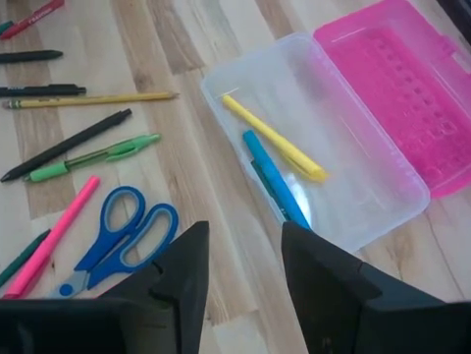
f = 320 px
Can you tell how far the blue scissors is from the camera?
29 cm
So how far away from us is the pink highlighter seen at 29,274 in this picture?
28 cm
